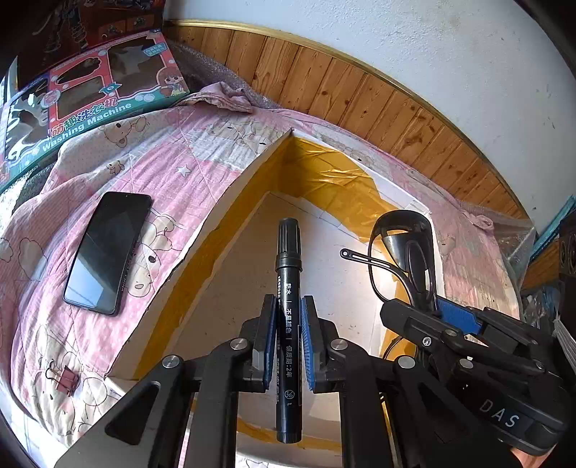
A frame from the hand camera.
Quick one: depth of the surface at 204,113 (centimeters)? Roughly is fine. 42 cm.
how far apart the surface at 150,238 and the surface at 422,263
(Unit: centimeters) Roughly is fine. 29 cm.
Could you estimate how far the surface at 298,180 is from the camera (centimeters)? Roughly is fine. 31 cm.
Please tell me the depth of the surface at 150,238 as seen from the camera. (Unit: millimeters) 240 mm.
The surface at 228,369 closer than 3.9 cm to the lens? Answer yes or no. No.
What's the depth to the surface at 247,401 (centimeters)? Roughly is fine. 18 cm.
